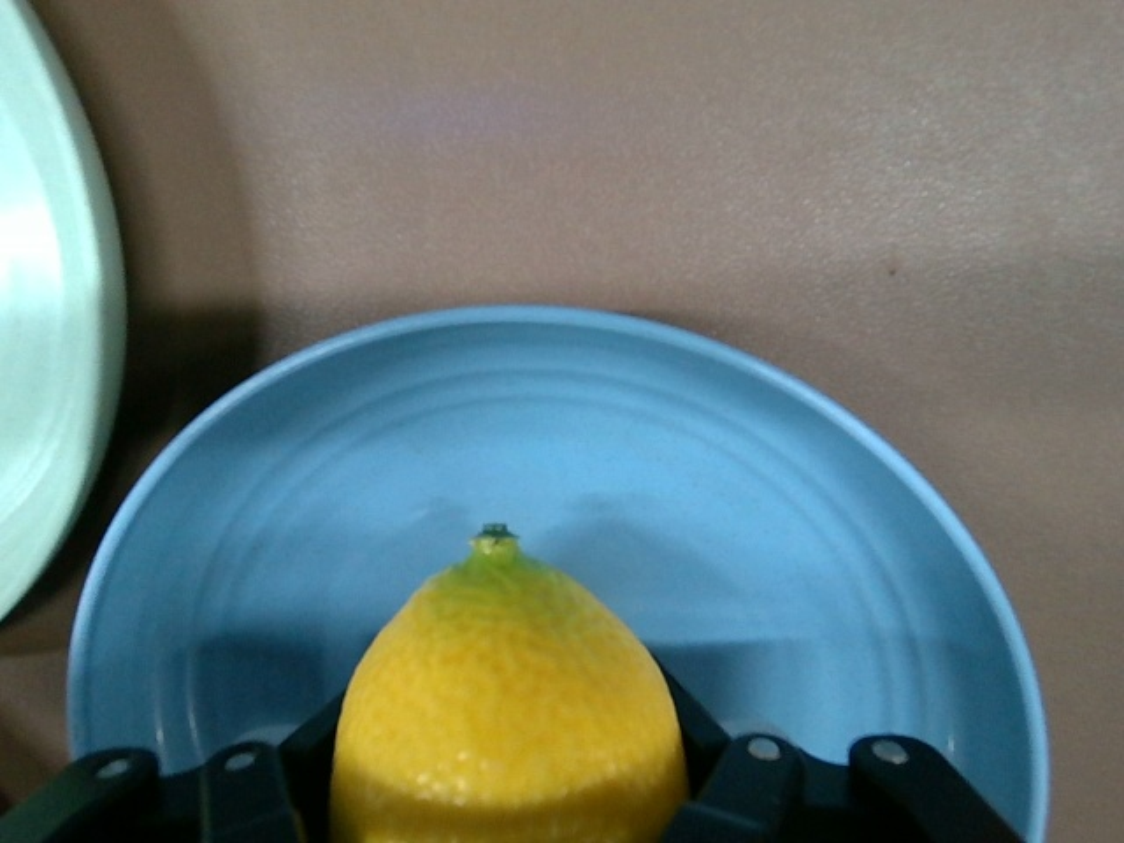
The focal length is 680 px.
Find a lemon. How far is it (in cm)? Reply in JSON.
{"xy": [510, 712], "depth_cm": 9.8}
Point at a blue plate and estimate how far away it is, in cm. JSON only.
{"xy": [785, 562], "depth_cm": 13.9}
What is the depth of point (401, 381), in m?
0.134
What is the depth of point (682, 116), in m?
0.133
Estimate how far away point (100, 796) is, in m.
0.097
